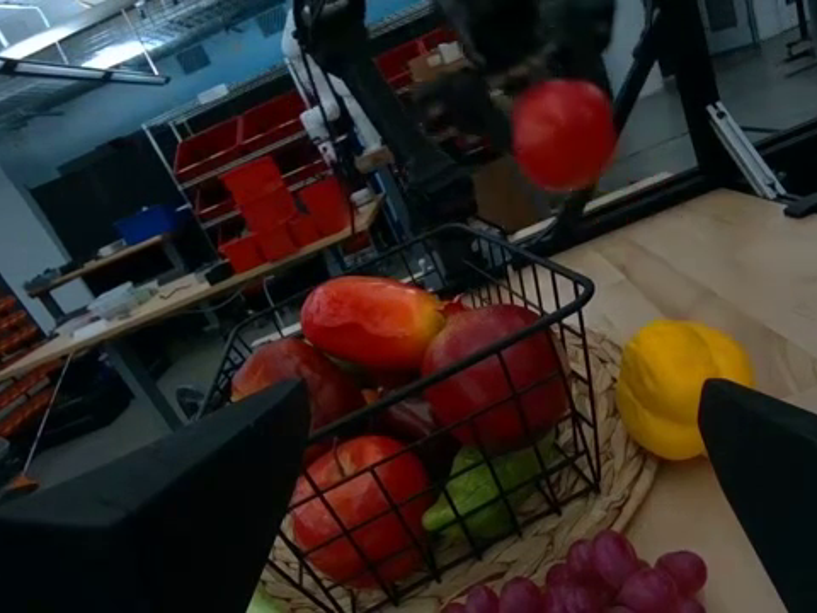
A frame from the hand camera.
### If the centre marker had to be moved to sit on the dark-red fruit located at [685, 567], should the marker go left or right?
right

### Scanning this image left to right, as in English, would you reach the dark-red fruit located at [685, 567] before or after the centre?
after

